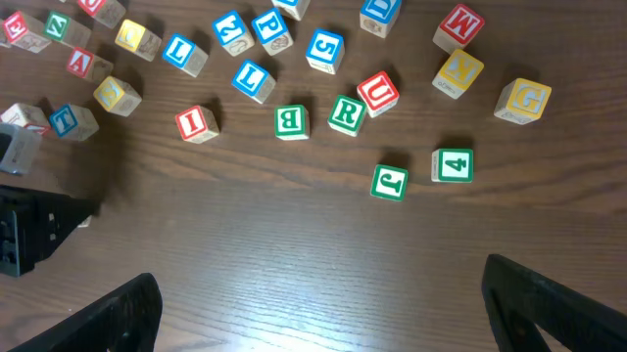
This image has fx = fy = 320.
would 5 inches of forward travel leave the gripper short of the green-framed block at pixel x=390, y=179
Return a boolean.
True

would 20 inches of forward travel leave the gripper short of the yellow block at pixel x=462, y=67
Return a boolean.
False

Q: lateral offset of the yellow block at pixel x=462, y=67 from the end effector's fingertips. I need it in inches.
Right: 5.5 inches

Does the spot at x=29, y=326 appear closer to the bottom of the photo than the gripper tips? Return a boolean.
True

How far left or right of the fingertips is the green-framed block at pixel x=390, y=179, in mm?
Right: 74 millimetres

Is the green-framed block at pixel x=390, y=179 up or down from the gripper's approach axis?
Down

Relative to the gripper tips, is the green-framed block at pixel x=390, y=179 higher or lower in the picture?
Higher

